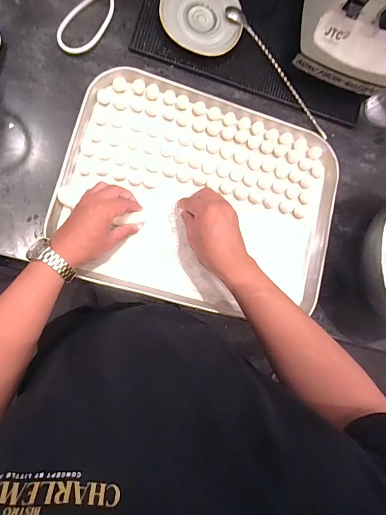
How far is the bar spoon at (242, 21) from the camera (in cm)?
54.0
